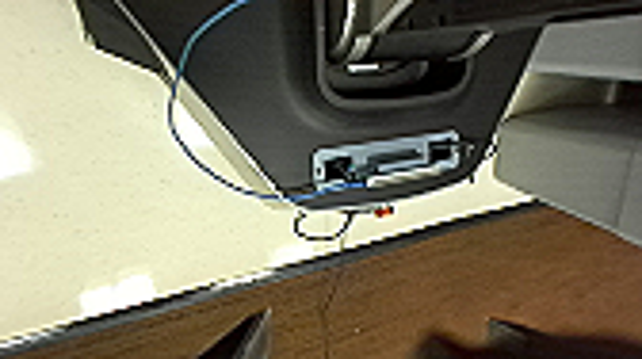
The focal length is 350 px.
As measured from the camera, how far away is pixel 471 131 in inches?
20.20

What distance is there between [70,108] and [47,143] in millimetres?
77

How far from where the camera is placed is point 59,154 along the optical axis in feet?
2.08

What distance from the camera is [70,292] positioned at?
0.71 m

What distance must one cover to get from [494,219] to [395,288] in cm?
39.1

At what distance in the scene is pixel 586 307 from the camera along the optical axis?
1.42 m

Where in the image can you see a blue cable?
[173, 112]

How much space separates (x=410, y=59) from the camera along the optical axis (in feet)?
1.28

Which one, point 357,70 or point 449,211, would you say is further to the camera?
point 449,211

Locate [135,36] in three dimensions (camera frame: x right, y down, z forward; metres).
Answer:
(-0.189, -0.146, 0.353)

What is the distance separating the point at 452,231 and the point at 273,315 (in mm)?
581

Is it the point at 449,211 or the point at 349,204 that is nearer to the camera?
the point at 349,204

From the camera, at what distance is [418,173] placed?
44.7 cm

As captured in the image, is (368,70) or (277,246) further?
(277,246)

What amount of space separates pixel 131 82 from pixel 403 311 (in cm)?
93.3

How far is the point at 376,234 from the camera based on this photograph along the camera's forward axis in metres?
0.96

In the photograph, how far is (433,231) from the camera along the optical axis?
3.393ft

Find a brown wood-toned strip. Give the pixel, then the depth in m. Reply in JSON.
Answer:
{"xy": [479, 288], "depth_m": 1.155}

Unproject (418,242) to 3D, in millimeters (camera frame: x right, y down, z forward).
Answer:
(287, 186, 1022)
